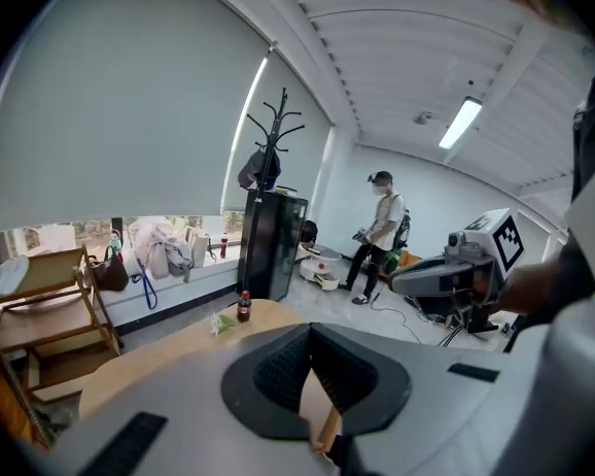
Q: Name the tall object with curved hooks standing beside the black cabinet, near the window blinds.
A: A coat rack
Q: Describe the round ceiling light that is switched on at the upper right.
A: It's rectangular, not round
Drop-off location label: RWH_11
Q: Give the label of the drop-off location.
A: RWH_11
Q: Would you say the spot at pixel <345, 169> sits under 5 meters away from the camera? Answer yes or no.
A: yes
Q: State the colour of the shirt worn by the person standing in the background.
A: The shirt is white.
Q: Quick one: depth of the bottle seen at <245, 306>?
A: about 0.64 meters
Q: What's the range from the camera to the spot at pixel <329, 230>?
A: about 3.39 meters
